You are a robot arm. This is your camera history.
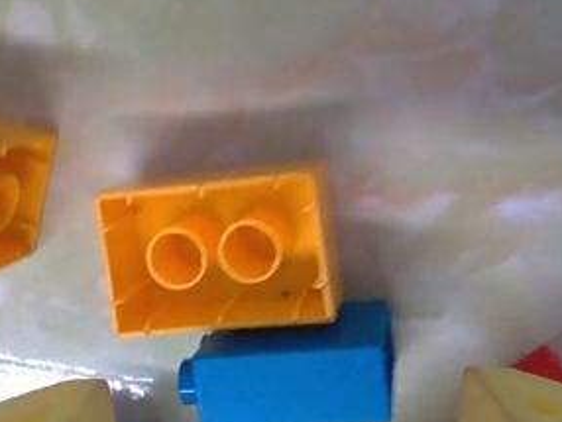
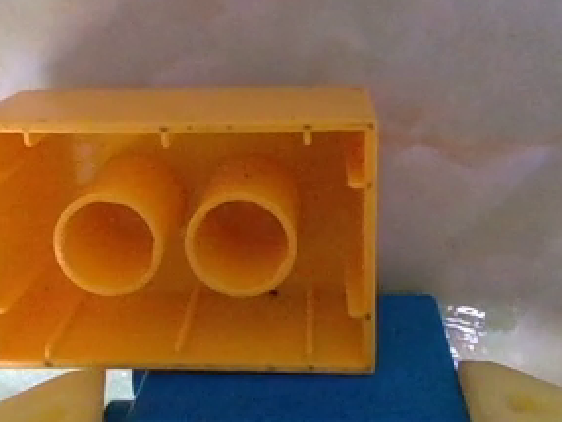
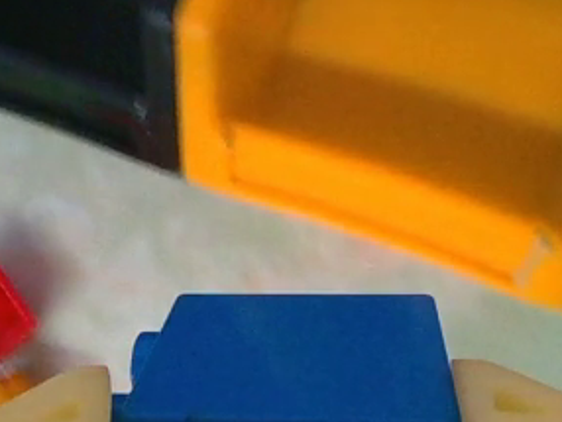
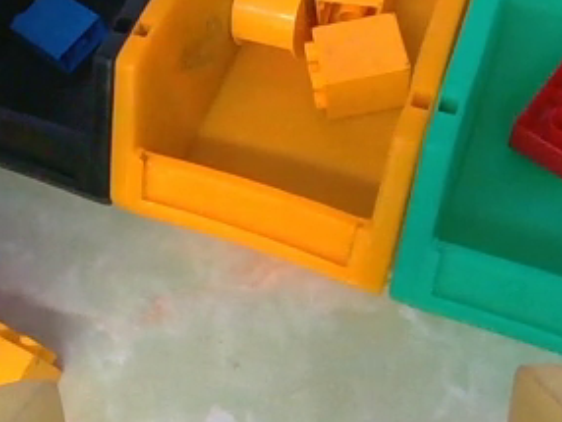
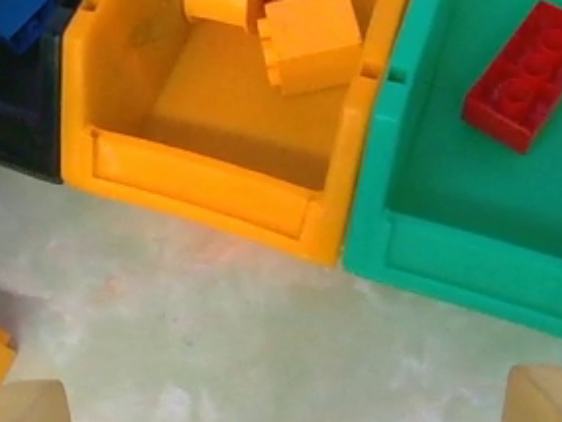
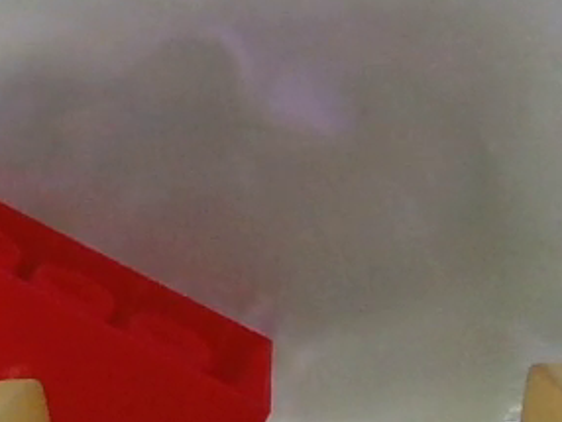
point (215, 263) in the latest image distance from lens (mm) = 131
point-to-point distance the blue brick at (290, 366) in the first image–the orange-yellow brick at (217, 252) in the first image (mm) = 29
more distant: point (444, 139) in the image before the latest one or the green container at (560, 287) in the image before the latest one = point (444, 139) in the image before the latest one
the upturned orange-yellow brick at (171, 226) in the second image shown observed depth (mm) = 98
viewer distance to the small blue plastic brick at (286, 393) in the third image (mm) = 88
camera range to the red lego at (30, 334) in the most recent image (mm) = 101
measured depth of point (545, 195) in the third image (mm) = 247
